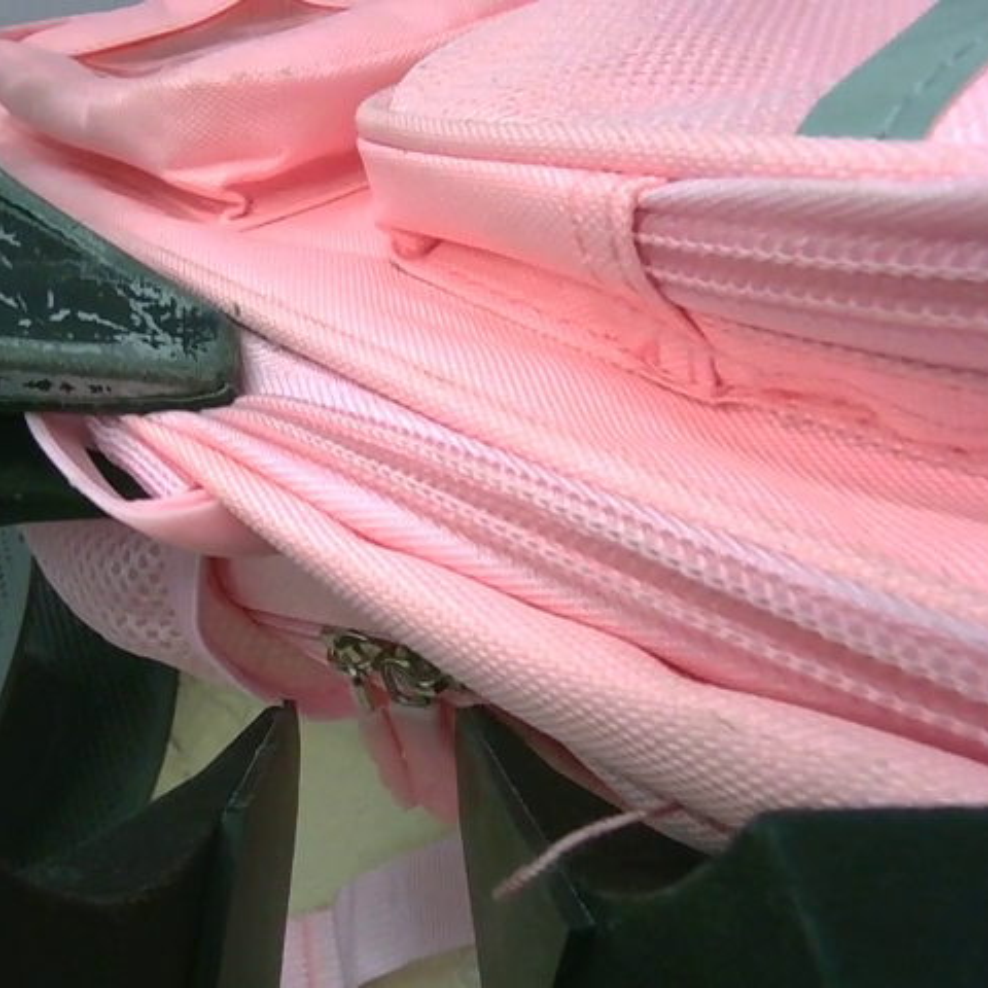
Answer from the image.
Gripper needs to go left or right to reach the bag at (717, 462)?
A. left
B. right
B
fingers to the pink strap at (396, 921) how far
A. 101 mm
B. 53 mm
A
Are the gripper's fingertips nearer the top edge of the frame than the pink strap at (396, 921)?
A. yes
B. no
A
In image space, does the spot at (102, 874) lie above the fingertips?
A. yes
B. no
B
